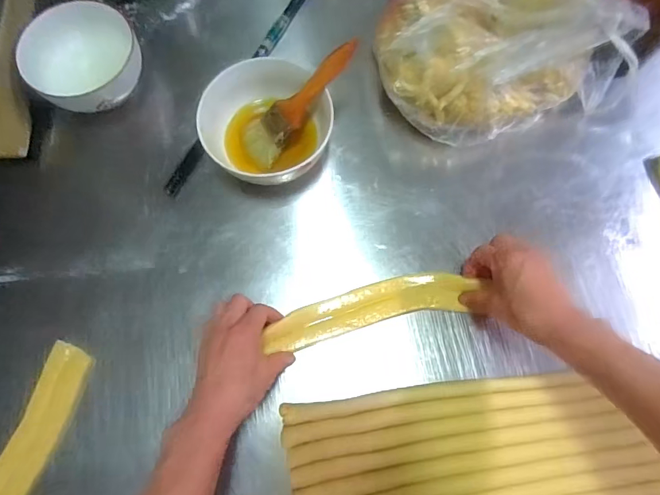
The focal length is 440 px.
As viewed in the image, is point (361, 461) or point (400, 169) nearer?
point (361, 461)

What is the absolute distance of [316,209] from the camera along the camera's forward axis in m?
0.545

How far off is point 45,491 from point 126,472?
0.271 feet

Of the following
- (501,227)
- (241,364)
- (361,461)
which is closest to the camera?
(241,364)

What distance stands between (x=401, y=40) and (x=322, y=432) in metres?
0.449

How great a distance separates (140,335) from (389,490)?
0.312 meters

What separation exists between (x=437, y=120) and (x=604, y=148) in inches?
9.00

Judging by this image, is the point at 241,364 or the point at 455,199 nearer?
the point at 241,364

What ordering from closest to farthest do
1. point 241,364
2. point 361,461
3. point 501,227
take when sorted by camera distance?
point 241,364 → point 361,461 → point 501,227

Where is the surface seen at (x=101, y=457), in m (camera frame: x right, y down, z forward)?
(-0.241, 0.221, 0.462)

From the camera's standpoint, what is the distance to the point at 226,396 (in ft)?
1.240

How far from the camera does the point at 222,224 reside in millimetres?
529

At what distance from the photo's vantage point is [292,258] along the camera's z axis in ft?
1.732

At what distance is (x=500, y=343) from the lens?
485 millimetres

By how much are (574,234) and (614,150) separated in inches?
5.42

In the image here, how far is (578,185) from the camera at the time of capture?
0.544 m

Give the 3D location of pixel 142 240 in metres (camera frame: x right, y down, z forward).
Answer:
(-0.222, -0.008, 0.519)

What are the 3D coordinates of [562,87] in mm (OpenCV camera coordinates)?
(283, -195, 536)

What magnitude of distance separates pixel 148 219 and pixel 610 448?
21.67 inches

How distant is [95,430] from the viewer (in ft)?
1.538

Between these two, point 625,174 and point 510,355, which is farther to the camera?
point 625,174

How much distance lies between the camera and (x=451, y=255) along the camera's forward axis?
1.683 ft

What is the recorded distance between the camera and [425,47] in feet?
1.663
